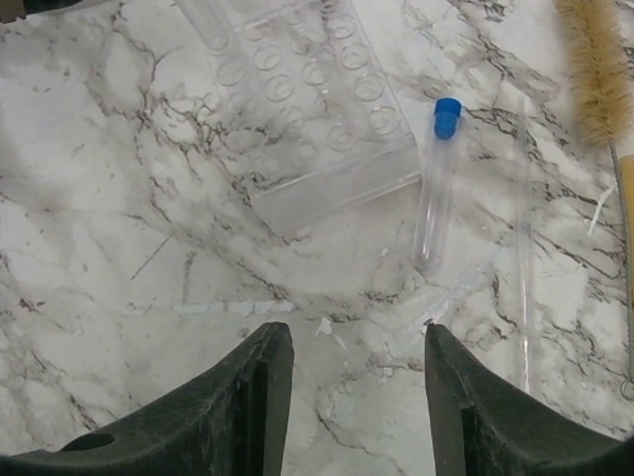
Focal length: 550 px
Distance from the marble bench at pixel (23, 212) to the surface at (79, 393)? Answer in millimeters. Leave out the unit. 108
what depth is the surface at (606, 61) at
Answer in millimeters. Leave out the unit. 242
Pick the farther one: the surface at (593, 192) or the marble bench at pixel (23, 212). marble bench at pixel (23, 212)
camera to the surface at (472, 220) distance pls
Answer in millimeters. Leave out the unit. 250
What's the distance from my viewpoint to the surface at (430, 31)? Answer in millimeters. Leave out the unit. 292
What's the depth of the surface at (79, 393) in this frame? Answer in millimeters. Leave out the unit. 268
